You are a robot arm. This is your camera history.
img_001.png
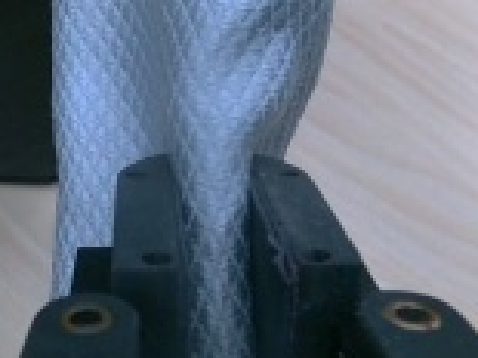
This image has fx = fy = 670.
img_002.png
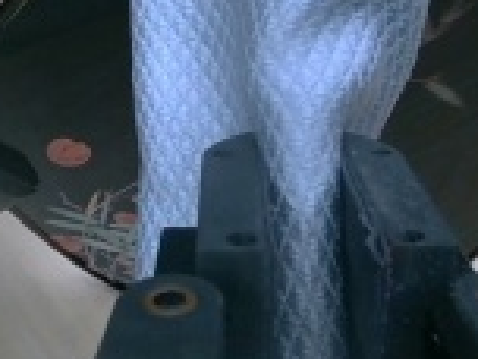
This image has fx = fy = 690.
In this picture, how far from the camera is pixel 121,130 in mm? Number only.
212
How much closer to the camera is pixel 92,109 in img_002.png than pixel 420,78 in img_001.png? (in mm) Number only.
122
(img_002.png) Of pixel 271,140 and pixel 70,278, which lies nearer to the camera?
pixel 271,140
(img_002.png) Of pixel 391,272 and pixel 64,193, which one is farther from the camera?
pixel 64,193
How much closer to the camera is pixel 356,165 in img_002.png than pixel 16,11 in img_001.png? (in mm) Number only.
102
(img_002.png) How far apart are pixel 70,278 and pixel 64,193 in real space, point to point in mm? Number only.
89
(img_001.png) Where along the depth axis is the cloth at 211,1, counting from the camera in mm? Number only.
94
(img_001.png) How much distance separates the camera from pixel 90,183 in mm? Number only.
108
